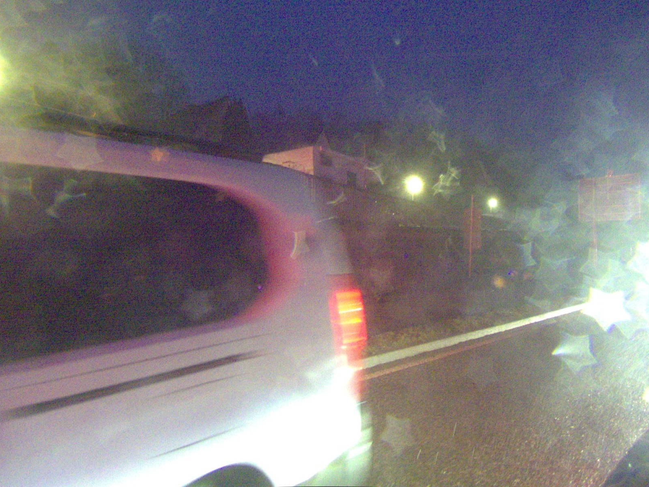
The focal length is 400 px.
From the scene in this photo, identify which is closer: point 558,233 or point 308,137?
point 308,137

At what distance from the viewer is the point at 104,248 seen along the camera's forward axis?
1.14 metres

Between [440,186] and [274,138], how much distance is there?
217 feet

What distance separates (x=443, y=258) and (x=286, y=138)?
16766 mm

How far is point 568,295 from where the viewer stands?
1025 centimetres

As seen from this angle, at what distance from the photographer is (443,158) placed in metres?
65.2

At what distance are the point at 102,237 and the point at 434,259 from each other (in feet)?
52.9

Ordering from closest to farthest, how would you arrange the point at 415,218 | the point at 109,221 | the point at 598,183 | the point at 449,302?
1. the point at 109,221
2. the point at 449,302
3. the point at 415,218
4. the point at 598,183

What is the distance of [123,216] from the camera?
51.1 inches

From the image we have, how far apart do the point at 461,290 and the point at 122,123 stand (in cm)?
1116

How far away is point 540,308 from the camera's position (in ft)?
27.1

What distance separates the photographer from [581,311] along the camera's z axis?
8.71 metres

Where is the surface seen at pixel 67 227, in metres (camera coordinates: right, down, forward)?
(-0.71, -0.04, 1.13)

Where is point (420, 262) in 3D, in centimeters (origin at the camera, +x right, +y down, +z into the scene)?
(359, 68, 1498)

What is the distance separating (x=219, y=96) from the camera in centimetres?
137

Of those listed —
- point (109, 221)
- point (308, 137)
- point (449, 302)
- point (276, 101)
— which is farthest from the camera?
point (449, 302)

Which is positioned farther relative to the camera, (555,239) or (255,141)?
(555,239)

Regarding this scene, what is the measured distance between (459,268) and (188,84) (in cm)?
1964

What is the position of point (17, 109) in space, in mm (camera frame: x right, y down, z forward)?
(-875, -367, 1153)

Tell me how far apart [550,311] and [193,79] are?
8.66m

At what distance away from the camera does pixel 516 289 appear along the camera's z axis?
38.7ft

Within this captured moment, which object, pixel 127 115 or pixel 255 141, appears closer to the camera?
pixel 127 115

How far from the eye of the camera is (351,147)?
177 centimetres
